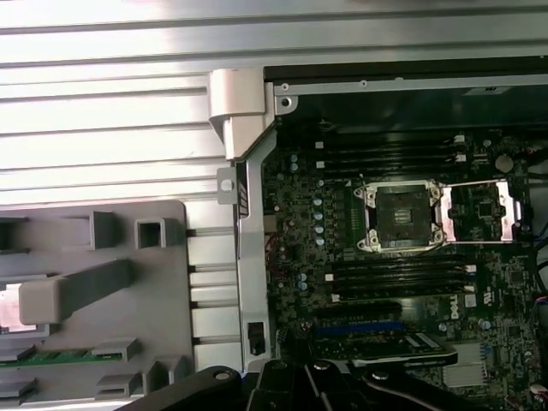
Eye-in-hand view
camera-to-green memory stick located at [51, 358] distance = 14 inches
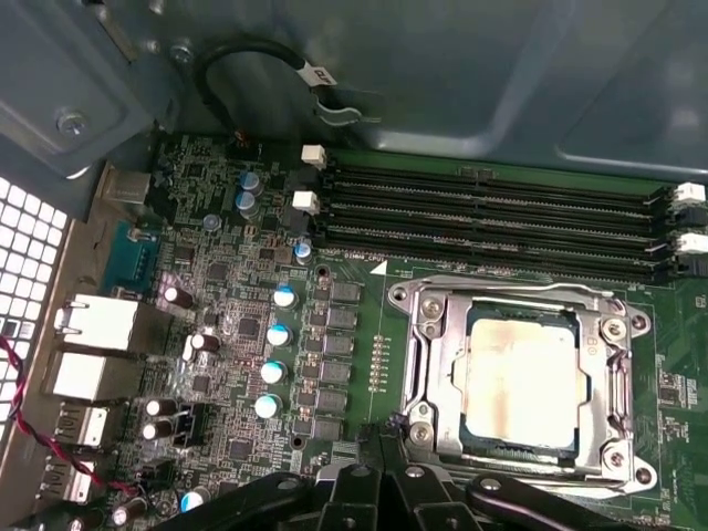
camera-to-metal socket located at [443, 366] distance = 6 inches
